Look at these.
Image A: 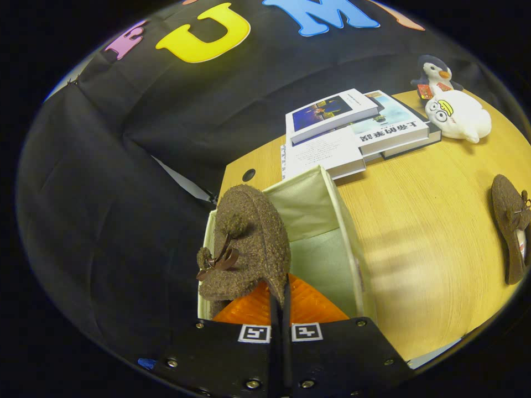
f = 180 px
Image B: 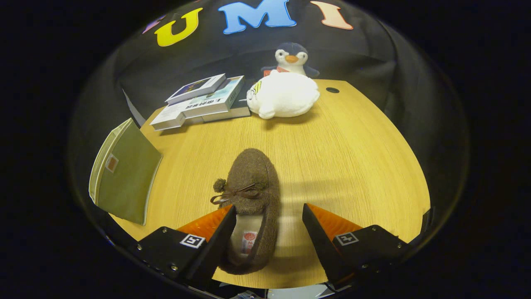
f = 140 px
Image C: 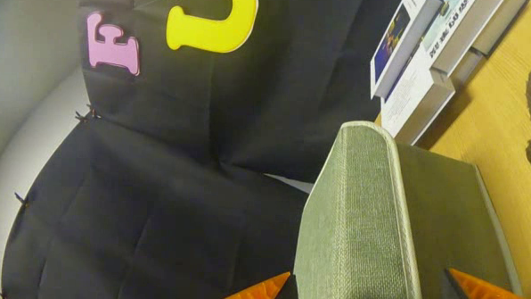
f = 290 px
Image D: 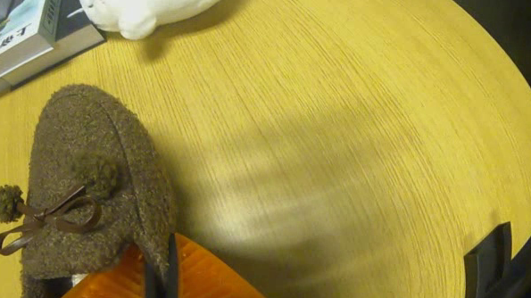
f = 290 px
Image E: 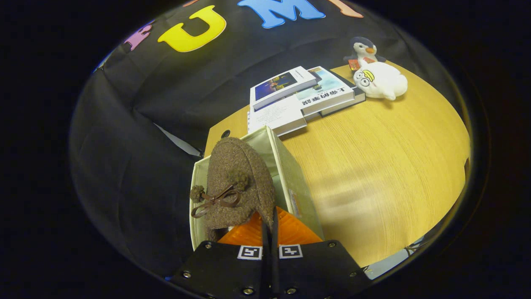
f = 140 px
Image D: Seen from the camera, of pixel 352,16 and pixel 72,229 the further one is pixel 352,16.
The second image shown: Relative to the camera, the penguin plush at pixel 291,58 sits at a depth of 29.8 cm.
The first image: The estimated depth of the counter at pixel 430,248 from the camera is 18.2 cm.
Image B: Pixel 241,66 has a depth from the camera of 54.4 cm.
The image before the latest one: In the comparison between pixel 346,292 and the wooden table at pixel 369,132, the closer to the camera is pixel 346,292.
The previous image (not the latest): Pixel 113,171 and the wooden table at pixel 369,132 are 19.7 cm apart.
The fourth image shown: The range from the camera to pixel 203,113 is 25.2 cm.
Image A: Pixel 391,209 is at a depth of 26.5 cm.
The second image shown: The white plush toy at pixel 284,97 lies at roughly 29.1 cm from the camera.
